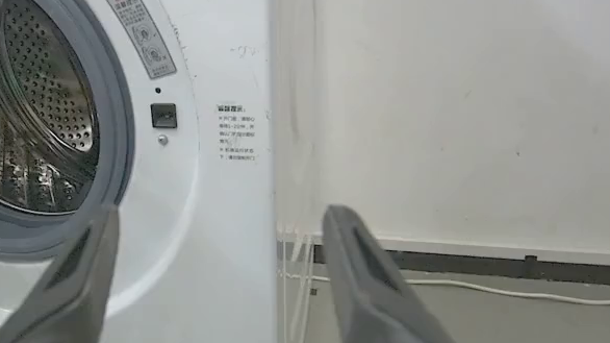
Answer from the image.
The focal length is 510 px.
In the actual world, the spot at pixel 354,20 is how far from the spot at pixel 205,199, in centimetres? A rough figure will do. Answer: 55 centimetres.
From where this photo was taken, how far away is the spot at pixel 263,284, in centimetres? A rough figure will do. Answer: 46 centimetres.
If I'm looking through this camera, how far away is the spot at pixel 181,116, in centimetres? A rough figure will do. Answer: 42 centimetres.
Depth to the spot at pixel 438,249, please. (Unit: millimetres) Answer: 1025 millimetres.
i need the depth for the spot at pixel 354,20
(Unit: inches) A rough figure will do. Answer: 35 inches.
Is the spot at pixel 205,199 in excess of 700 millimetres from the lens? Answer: Nope.
